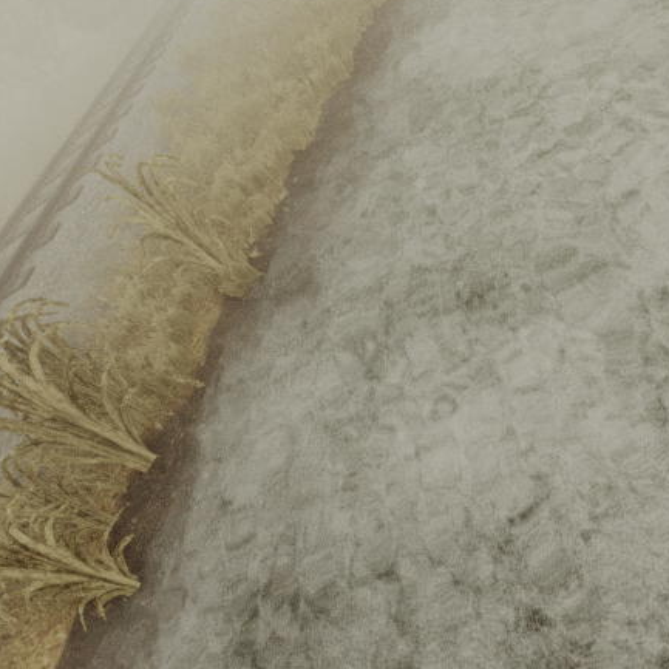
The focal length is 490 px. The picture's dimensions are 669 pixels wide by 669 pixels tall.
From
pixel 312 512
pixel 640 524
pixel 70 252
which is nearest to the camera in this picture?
pixel 640 524

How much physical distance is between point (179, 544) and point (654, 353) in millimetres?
3466

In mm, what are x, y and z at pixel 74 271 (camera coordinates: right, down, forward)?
(-3521, -893, 6708)

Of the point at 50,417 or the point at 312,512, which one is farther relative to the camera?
the point at 50,417

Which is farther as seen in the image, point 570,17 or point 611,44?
point 570,17

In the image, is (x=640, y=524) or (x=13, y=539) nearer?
(x=640, y=524)

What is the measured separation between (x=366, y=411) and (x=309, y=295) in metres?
1.43

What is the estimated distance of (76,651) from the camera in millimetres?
3890

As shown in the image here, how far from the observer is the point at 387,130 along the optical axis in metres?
5.43

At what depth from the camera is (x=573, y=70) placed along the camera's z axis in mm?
4330

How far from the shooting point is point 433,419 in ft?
11.0

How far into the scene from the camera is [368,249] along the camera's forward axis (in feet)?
15.0

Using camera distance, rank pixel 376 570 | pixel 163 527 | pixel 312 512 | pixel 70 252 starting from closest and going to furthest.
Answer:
pixel 376 570
pixel 312 512
pixel 163 527
pixel 70 252

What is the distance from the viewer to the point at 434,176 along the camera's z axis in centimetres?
461

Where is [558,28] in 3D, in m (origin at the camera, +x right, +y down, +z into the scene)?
(2.35, -3.21, 4.78)

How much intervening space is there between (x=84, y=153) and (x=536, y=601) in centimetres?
1013

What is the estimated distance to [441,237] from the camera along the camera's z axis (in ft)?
13.6

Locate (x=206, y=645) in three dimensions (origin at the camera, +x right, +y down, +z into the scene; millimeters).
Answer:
(-806, 1929, 3412)

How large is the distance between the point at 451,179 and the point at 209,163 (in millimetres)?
4176

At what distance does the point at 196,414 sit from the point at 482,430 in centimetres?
257

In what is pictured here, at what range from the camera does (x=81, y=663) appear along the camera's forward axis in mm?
3814

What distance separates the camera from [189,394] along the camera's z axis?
474 cm

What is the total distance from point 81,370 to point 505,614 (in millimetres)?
3722
